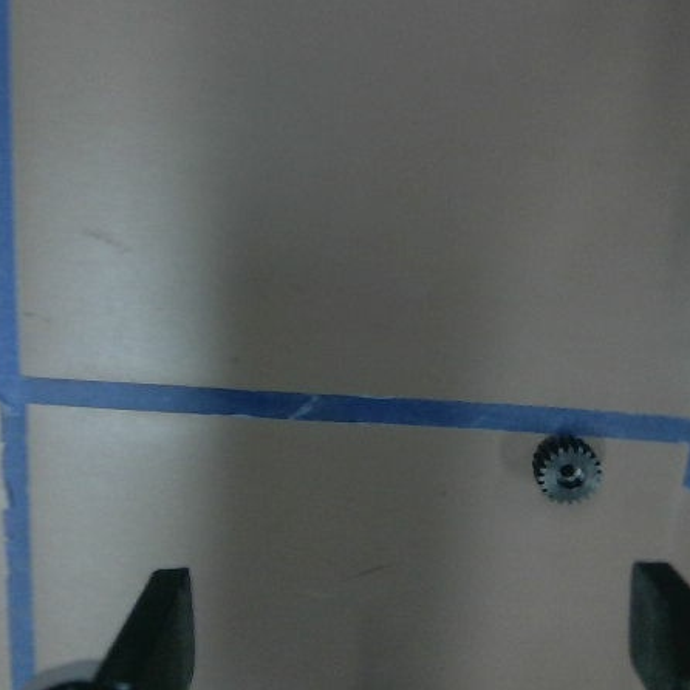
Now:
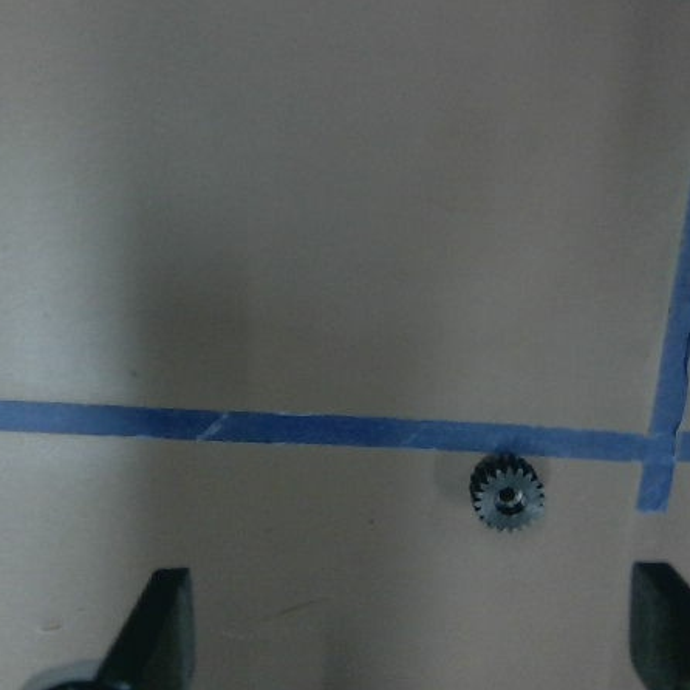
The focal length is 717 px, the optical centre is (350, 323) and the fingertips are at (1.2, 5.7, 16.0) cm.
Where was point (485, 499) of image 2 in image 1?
[548, 474]
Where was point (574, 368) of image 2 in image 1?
[628, 357]
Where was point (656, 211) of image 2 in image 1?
out of view
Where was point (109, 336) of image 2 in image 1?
[212, 325]
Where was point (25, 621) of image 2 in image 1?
[132, 579]
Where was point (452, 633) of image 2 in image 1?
[514, 596]
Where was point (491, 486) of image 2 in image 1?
[553, 463]
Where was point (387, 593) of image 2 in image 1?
[456, 559]
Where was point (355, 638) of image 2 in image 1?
[425, 599]
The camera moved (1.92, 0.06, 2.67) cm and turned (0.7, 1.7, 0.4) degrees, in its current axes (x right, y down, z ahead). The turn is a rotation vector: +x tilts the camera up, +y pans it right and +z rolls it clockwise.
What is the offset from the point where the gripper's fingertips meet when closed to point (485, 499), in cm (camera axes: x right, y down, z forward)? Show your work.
Same point in image 1: (548, 474)
Lens distortion: small
With the camera's turn undone = (548, 474) rotated by (-0.7, -1.7, -0.4) degrees = (527, 481)
Disparity in x = 527 - 485 = 42 px
Pixels from centre = 527 - 350 = 177 px
Depth = (focal length × move right - pixels from centre × move ahead) / disparity = (717 × 1.92 - 177 × 2.67) / 42 = (1376.64 - 472.59) / 42 = 904.05 / 42 = 21.5 cm
Right of the camera = (x - centre x) × depth / focal length = (485 - 350) × 21.5 / 717 = 4.0 cm
Down from the camera = (y - centre y) × depth / focal length = (499 - 323) × 21.5 / 717 = 5.3 cm
Offset = (right, down, depth) - fingertips = (4.0, 5.3, 21.5) - (1.2, 5.7, 16.0) = (2.8, -0.4, 5.5) cm
Between the fingers? no
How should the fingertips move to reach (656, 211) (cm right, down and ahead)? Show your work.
Same point in image 1: out of view, so can't triangulate
Estimated depth ≈ 20.8 cm
Right of the camera = (x - centre x) × depth / focal length = (656 - 350) × 20.8 / 717 = 8.9 cm
Down from the camera = (y - centre y) × depth / focal length = (211 - 323) × 20.8 / 717 = -3.2 cm
Offset = (right, down, depth) - fingertips = (8.9, -3.2, 20.8) - (1.2, 5.7, 16.0) = (7.7, -8.9, 4.8) cm
Between the fingers? no
